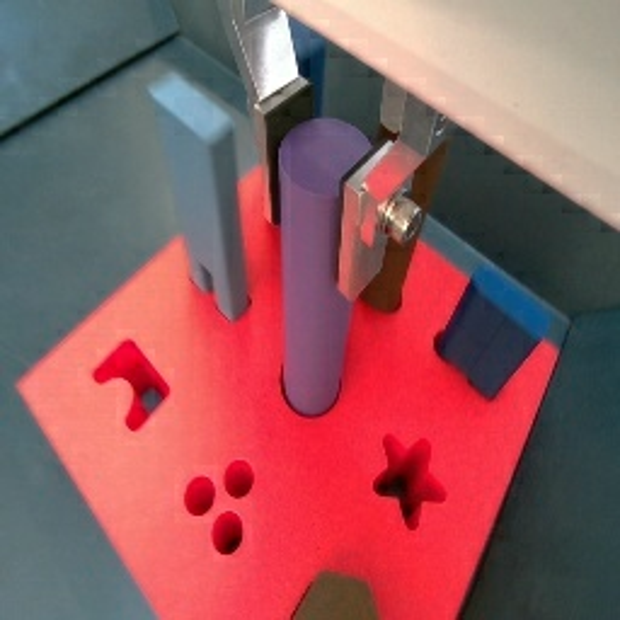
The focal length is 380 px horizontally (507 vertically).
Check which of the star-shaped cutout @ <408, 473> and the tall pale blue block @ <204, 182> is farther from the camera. Of the pair the star-shaped cutout @ <408, 473> and the tall pale blue block @ <204, 182>, the one farther out is the star-shaped cutout.
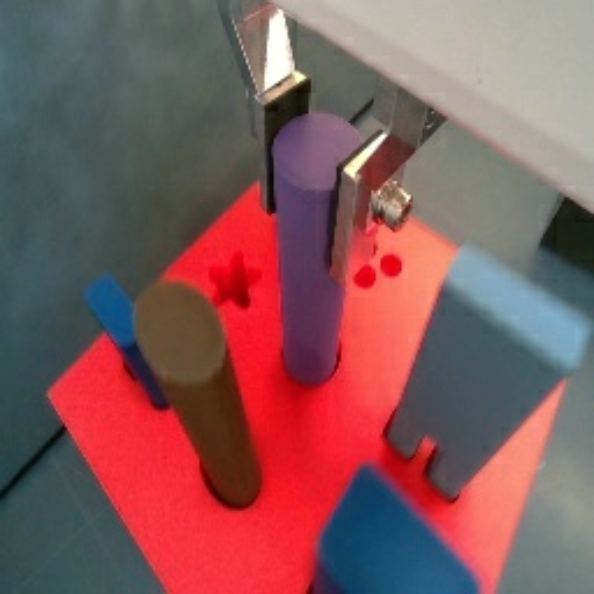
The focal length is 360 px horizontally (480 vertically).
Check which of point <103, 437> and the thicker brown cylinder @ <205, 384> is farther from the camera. Of the pair point <103, 437> and the thicker brown cylinder @ <205, 384>, the one farther out is point <103, 437>.
